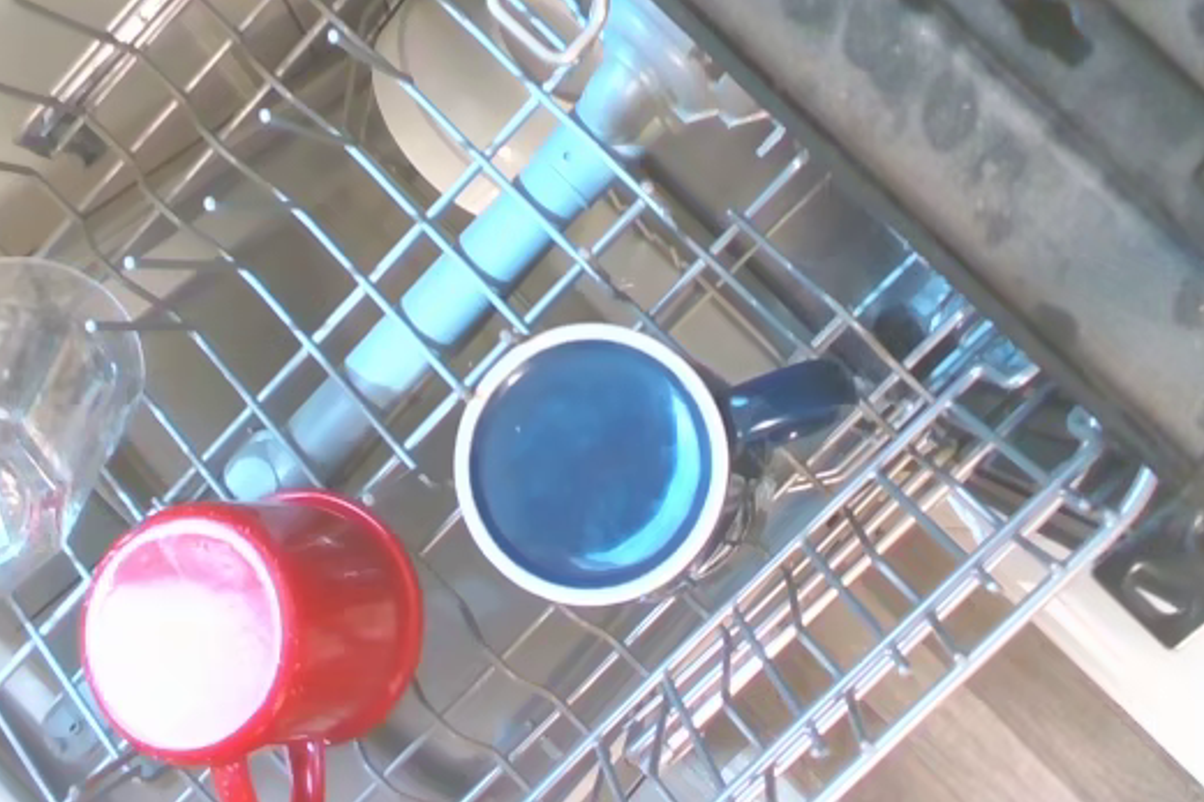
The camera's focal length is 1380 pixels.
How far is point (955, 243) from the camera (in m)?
0.294
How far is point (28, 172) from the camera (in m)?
0.528
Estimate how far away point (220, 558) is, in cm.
41.9
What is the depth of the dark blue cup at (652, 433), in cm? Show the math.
Physical size: about 7.6 cm
Edge pixels: (625, 600), (667, 344)
Size in pixels = sqrt((667 - 625)^2 + (600 - 344)^2) = 259 px
Depth = focal length * physical size / size in pixels = 1380 * 7.6 / 259 = 40.5 cm
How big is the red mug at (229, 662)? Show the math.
Physical size: about 10.6 cm
Edge pixels: (162, 762), (340, 497)
Size in pixels = sqrt((340 - 162)^2 + (762 - 497)^2) = 319 px
